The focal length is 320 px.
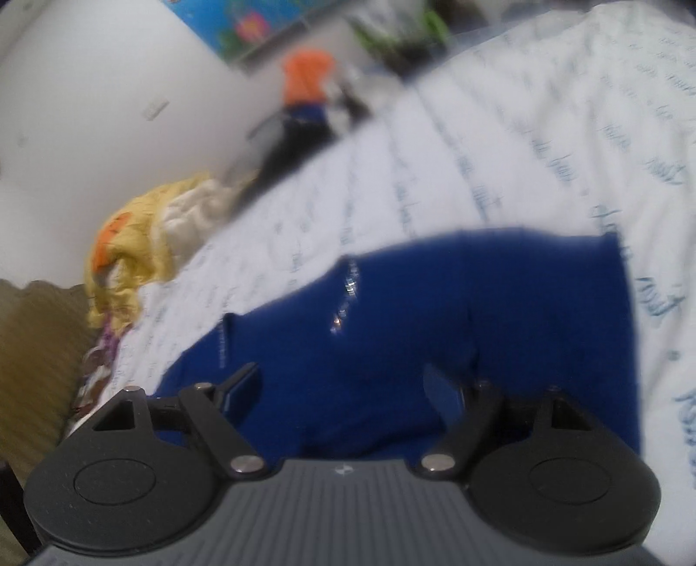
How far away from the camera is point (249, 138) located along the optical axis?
3.790 feet

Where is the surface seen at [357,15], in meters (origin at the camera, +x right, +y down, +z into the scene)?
(0.085, -1.823, 1.584)

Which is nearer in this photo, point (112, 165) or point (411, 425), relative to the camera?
point (411, 425)

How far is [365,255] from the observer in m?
0.256

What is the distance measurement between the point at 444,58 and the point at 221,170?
176.6 centimetres

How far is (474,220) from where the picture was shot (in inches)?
8.25

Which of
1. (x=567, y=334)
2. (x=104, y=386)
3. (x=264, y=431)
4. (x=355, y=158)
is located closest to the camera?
(x=567, y=334)

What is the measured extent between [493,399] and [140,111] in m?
2.305

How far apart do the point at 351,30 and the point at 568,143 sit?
227.4cm

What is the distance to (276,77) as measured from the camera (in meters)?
1.749

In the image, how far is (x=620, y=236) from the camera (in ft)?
0.396

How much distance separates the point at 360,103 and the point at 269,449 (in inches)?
25.90

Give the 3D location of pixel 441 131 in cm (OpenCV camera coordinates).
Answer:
(11.1, -18.3, 32.9)

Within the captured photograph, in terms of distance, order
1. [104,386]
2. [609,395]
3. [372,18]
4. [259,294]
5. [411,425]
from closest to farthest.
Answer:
[609,395] < [411,425] < [259,294] < [104,386] < [372,18]

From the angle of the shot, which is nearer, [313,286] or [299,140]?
[313,286]

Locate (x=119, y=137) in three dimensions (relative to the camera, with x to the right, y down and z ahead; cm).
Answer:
(-145.2, -99.0, 155.8)

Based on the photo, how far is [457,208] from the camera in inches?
9.05

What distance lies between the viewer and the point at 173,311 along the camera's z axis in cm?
55.3

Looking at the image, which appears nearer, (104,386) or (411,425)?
(411,425)

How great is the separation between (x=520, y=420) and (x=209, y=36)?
2342mm

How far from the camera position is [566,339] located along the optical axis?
11.6 cm

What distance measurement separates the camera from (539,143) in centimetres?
21.0

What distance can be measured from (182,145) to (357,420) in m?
2.146
